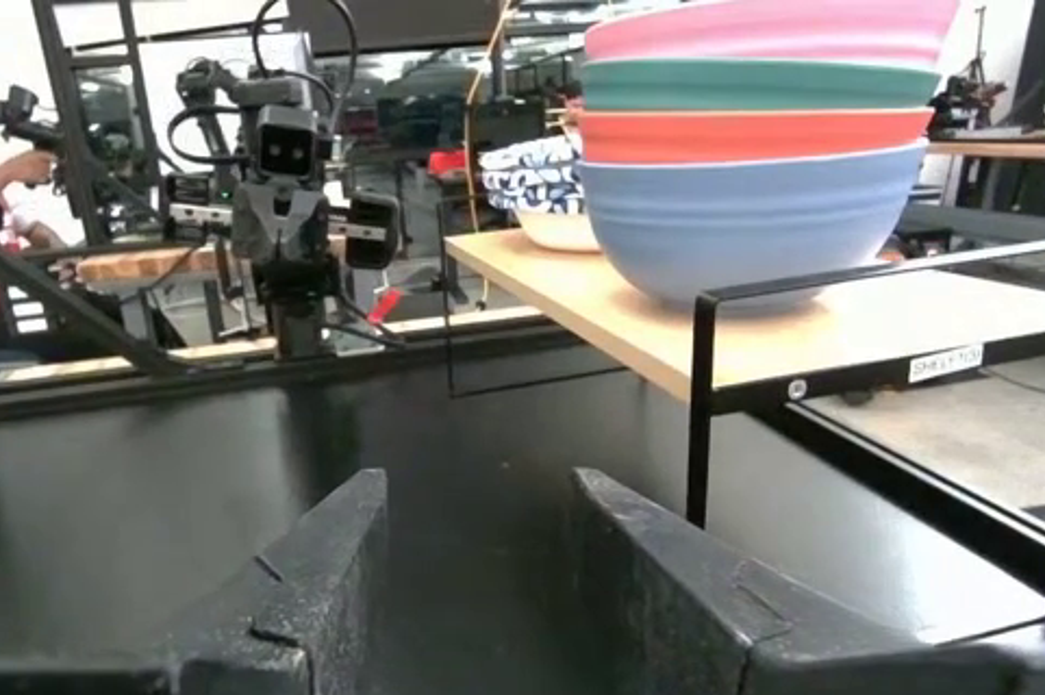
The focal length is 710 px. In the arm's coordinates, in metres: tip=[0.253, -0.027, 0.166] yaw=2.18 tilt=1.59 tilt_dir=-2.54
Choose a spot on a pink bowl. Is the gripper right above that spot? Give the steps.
Pink bowl: pixel (848, 31)
Where the gripper would land: below the picture
Offset right in the picture ≈ 0.143 m
Offset up in the picture ≈ 0.177 m
Picture right, in the arm's axes = (cos(yaw), sin(yaw)) = (cos(2.18), sin(2.18)) = (-0.572, 0.820)
Picture up, in the arm's axes = (-sin(yaw), cos(yaw)) = (-0.820, -0.572)
Move = offset right × picture right + offset up × picture up = 0.143 × (-0.572, 0.820) + 0.177 × (-0.820, -0.572) = (-0.227, 0.016) m
New position = tip + move = (0.253, -0.027) + (-0.227, 0.016) = (0.026, -0.011) m
Distance to move = √((-0.227)² + 0.016²) = 0.228 m
Lined up (within 0.02 m)? 0.228 ≥ 0.02, so no
